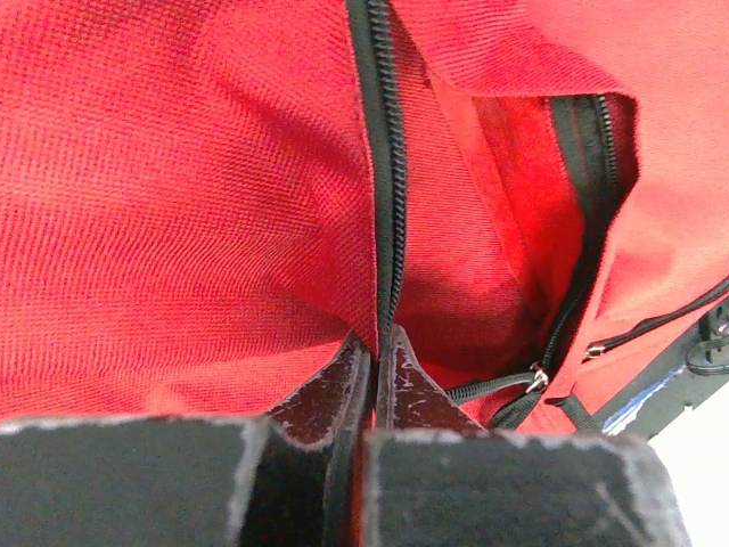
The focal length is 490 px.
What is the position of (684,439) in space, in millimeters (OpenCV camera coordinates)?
(268, 139, 388)

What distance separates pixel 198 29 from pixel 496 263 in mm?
122

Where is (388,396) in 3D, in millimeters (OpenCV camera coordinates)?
(5, 22, 89)

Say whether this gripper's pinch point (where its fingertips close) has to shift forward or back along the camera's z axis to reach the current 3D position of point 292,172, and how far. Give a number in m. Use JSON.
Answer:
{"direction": "back", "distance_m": 0.026}

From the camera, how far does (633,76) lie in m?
0.15

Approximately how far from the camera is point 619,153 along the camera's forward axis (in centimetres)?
15.4

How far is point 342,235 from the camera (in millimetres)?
125

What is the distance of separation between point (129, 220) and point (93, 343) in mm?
35

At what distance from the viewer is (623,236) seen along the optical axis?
0.610 ft

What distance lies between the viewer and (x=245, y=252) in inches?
5.24

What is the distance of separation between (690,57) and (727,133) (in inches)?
1.66

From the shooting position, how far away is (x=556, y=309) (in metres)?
0.20

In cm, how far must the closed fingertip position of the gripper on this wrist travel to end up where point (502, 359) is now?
8.1

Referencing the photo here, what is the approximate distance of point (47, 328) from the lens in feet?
0.40

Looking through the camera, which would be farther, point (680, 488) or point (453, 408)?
point (680, 488)

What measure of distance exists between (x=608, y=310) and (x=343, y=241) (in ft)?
0.45

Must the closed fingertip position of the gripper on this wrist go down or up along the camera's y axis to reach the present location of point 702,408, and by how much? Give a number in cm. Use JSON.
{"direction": "down", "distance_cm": 9.4}

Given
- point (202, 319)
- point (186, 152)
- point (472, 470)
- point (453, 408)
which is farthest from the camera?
point (202, 319)

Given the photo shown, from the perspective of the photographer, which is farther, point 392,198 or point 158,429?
point 392,198

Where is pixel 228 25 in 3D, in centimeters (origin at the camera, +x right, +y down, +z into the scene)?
(-2.9, -5.3, 10.6)

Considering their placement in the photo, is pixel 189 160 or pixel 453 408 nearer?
pixel 453 408

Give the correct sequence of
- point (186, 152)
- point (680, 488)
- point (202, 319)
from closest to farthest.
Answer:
point (186, 152)
point (202, 319)
point (680, 488)

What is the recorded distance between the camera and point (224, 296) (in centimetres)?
13.8

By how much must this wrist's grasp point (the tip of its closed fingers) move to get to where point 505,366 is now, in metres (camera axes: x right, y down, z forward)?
(0.056, 0.022, 0.061)

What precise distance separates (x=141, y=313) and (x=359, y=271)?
0.187ft

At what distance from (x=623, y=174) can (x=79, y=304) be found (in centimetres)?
16.5

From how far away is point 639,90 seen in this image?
5.90 inches
